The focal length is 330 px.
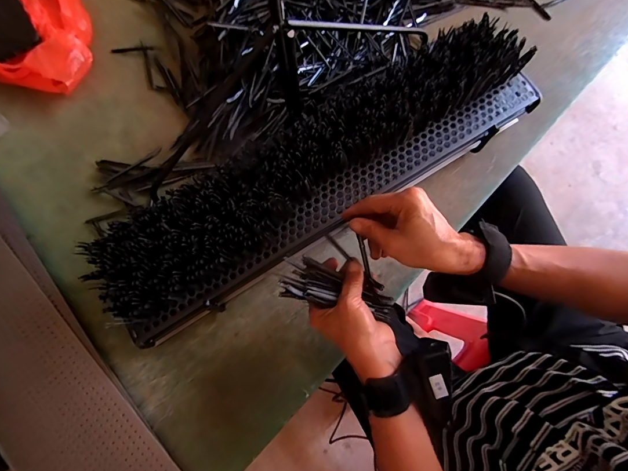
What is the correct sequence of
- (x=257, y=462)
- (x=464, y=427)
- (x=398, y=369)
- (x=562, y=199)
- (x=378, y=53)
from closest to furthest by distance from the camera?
(x=398, y=369) → (x=464, y=427) → (x=378, y=53) → (x=257, y=462) → (x=562, y=199)

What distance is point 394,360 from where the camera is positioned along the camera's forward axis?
1.054ft

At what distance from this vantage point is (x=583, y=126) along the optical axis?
3.592 ft

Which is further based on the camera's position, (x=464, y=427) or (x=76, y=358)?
(x=76, y=358)

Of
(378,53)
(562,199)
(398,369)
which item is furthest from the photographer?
(562,199)

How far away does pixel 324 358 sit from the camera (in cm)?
43.6

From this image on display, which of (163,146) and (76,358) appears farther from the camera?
(163,146)

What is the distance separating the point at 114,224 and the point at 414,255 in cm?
33.5

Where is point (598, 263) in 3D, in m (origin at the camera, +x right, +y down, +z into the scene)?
(0.264, 0.026, 0.307)

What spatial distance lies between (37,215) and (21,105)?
0.199m

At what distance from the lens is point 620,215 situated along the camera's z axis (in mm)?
1015

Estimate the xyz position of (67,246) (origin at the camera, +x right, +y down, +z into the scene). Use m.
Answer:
(-0.365, 0.016, 0.485)

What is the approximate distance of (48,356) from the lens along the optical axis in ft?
1.399

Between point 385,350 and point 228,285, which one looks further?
point 228,285

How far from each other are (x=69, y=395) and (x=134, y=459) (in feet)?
0.384

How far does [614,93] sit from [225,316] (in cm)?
142.5

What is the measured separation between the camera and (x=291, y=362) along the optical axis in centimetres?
43.5

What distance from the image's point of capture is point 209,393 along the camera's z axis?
424 mm

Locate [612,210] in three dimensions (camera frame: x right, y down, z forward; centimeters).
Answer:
(91.6, -7.8, 101.9)

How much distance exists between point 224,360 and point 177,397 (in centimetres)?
7.5

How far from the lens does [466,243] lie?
31.3 centimetres

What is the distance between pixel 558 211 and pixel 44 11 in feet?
4.582

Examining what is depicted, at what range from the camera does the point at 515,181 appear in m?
0.556
